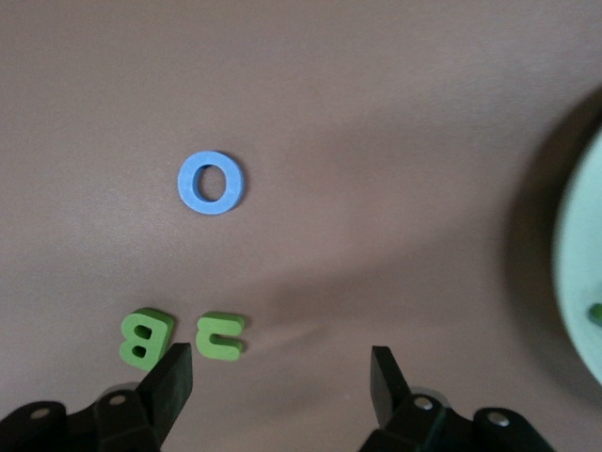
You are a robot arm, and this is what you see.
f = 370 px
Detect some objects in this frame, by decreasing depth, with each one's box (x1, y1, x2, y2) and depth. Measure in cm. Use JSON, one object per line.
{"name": "small green object", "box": [119, 308, 175, 371], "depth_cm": 20.3}
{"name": "small green object", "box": [196, 312, 245, 362], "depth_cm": 19.7}
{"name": "blue letter O", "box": [178, 151, 244, 215], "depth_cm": 18.4}
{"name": "light teal plate", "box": [552, 127, 602, 384], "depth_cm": 18.2}

